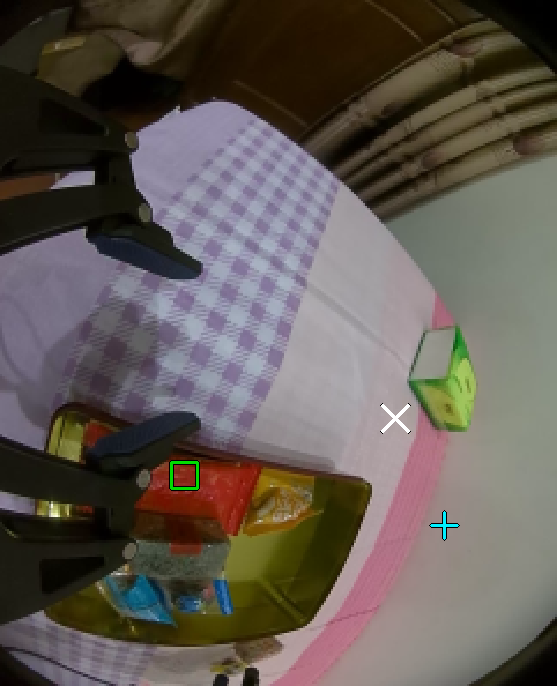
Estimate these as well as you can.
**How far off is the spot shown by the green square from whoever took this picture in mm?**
Somewhere near 134mm.

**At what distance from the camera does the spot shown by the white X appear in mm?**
It's roughly 289mm from the lens.

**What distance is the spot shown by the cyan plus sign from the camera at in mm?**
Looks like 288mm.

